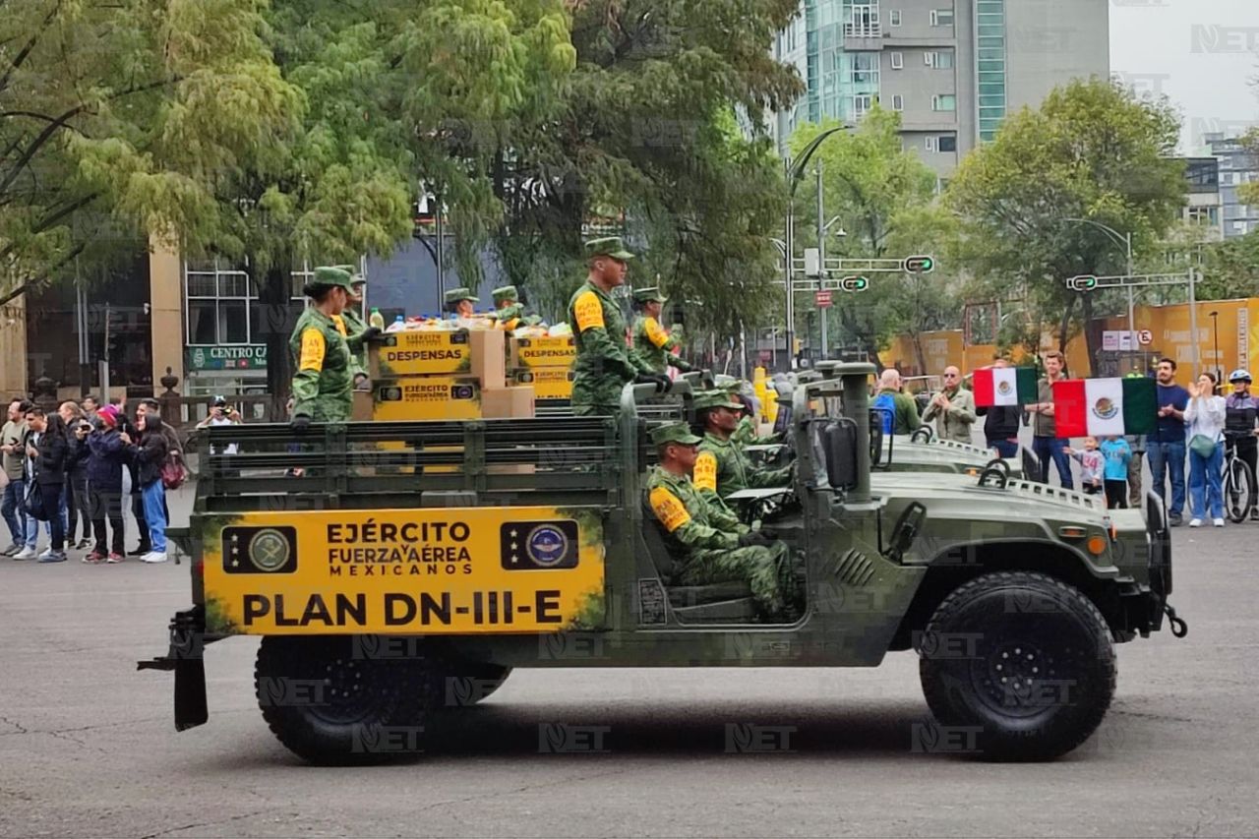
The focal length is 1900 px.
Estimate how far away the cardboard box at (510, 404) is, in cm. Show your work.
Edge pixels: (480, 403), (534, 401)
Physical size ≈ 32.0 cm
Size in pixels = √((534 - 480)² + (403 - 401)²) = 54 px
Distance = focal length × physical size / size in pixels = 1900 × 32.0 / 54 = 1125.9 cm
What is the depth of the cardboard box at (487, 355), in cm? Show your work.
Edge pixels: (486, 328), (487, 389)
Physical size ≈ 35.9 cm
Size in pixels = √((487 - 486)² + (389 - 328)²) = 61 px
Distance = focal length × physical size / size in pixels = 1900 × 35.9 / 61 = 1118.2 cm
